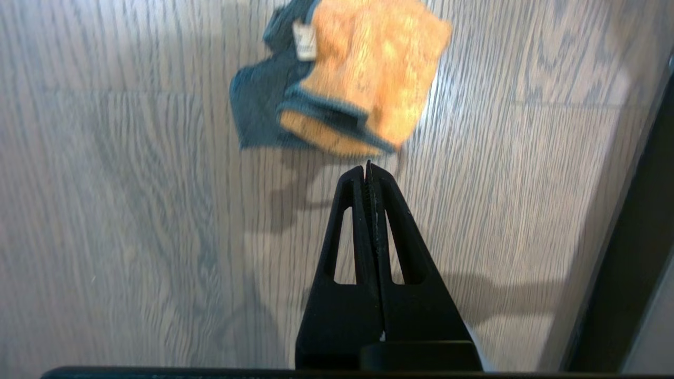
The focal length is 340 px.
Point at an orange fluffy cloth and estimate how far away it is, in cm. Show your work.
Location: (352, 107)
Edges: (315, 58), (427, 93)
Size in pixels = √((427 - 315)² + (93 - 58)²) = 117 px
Actual size ≈ 8.0 cm
Depth = focal length · actual size / size in pixels = 340 · 8.0 / 117 = 23.2 cm
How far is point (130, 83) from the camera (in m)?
0.270
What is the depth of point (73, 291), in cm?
33.4
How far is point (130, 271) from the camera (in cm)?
32.8
